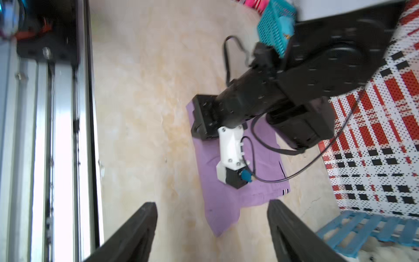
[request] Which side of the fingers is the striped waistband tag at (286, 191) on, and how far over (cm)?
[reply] Right: 23 cm
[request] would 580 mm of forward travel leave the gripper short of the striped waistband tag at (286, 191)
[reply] No
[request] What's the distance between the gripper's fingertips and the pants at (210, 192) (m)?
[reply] 0.25 m
